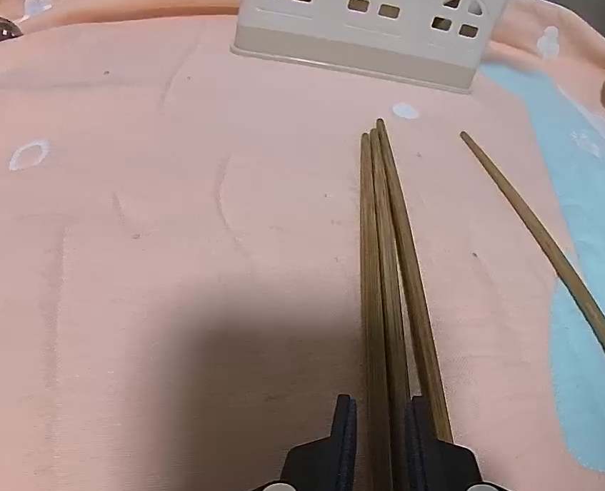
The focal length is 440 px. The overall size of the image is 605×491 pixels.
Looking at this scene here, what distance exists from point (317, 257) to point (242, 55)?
0.658ft

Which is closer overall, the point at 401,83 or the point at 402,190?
the point at 402,190

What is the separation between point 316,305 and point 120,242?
8.6cm

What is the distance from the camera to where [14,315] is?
144mm

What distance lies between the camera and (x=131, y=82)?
0.262 m

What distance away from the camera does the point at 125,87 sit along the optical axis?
0.258 meters

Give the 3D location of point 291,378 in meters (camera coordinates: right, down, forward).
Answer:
(-0.005, 0.044, 0.143)

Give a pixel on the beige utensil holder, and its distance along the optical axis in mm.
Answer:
(368, 8), 276 mm

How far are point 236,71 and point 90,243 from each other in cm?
17.0

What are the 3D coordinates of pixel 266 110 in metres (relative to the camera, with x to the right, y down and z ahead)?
(-0.023, -0.081, 0.255)

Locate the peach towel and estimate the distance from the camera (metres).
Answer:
[90, 265], 0.164 metres

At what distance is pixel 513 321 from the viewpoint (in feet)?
0.559

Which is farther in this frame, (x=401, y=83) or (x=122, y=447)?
(x=401, y=83)

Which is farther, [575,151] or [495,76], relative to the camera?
[495,76]

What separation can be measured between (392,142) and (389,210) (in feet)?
0.218

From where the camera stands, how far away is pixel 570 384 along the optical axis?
15.1 centimetres

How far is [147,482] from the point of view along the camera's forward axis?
0.113m

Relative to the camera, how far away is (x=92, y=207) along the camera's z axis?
18.5 centimetres

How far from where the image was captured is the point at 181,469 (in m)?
0.117
